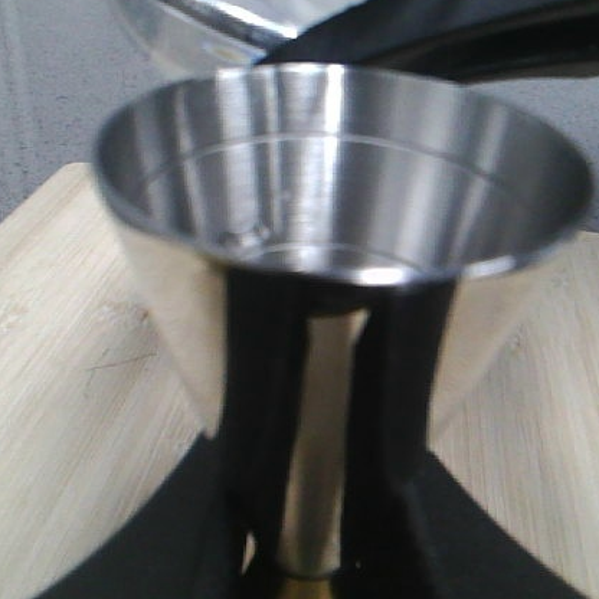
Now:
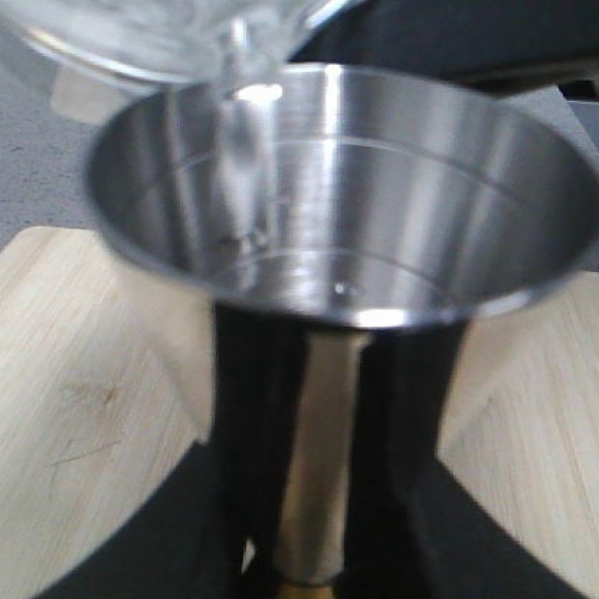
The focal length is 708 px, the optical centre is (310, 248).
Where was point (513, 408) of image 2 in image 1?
[541, 352]
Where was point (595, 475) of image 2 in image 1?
out of view
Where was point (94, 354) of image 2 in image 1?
[131, 277]
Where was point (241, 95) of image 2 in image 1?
moved
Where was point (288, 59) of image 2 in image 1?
moved
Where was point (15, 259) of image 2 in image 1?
[57, 190]
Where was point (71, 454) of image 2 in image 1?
[107, 361]
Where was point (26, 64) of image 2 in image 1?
moved
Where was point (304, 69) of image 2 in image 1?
moved
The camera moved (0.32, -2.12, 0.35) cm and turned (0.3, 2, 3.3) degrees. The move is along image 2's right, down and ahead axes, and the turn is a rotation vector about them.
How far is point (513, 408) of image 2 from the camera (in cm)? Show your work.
Match in image 1: (541, 352)
Lens distortion: small
Corrected for the turn = (541, 352) rotated by (-0.3, -2, -3.3) degrees = (520, 342)
Parallax in y = 342 - 408 = -66 px
Pixels from centre = 342 - 248 = 94 px
Depth = (focal length · move down - pixels from centre · move ahead) / parallax = (708 · (-2.12) - 94 · 0.35) / (-66) = (-1500.96 - 32.9) / (-66) = -1533.86 / (-66) = 23.2 cm
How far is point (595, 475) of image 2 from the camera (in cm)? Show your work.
Match in image 1: out of view, so can't triangulate
Depth by eye ≈ 21.3 cm
